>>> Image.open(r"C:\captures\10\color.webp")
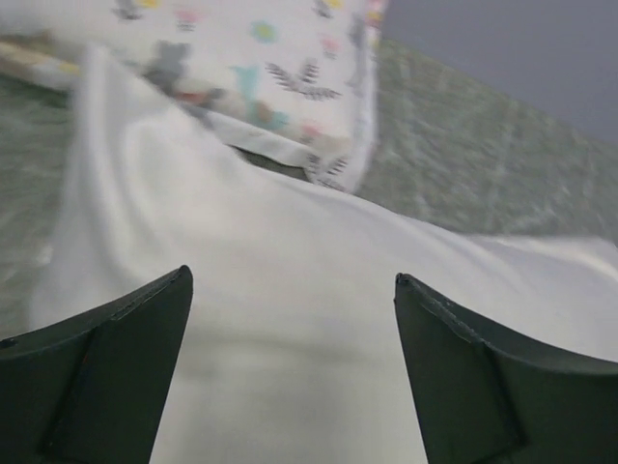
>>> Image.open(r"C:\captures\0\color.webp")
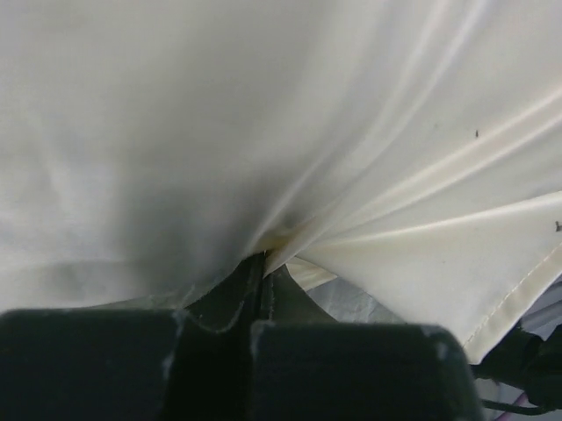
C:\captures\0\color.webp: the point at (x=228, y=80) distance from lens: 0.163 m.
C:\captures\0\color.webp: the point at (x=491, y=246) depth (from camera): 0.245 m.
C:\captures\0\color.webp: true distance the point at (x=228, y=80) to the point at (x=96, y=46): 0.059 m.
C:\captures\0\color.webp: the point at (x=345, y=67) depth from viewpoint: 0.167 m.
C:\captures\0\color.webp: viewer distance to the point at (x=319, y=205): 0.183 m.
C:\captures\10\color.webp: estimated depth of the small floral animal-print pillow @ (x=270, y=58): 0.374 m.
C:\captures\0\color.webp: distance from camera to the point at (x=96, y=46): 0.149 m.
